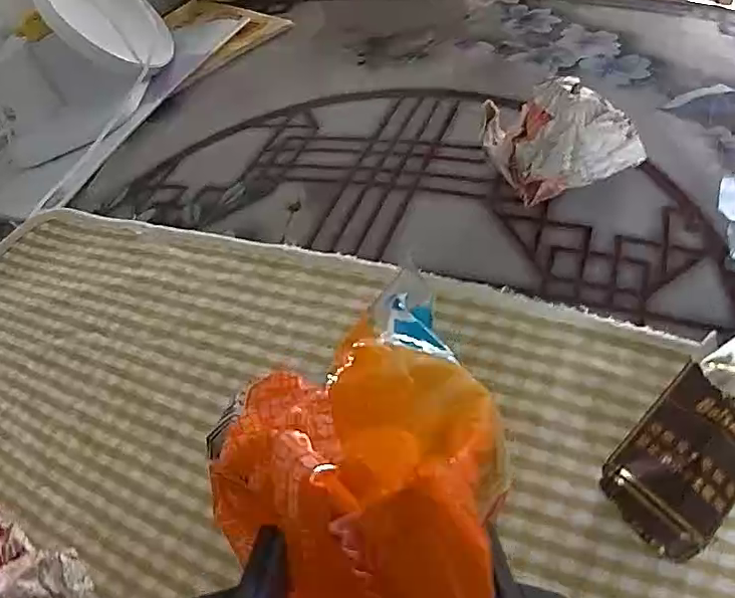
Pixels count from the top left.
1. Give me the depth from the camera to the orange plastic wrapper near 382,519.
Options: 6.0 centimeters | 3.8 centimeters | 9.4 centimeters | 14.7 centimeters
9.4 centimeters
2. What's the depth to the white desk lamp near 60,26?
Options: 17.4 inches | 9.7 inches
17.4 inches
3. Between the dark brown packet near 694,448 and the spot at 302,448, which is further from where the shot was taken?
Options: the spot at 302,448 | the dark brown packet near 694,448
the dark brown packet near 694,448
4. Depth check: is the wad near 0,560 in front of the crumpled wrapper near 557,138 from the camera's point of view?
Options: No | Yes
Yes
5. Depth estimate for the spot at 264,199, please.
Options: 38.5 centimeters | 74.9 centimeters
38.5 centimeters
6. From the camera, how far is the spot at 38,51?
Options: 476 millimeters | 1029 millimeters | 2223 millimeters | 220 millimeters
476 millimeters
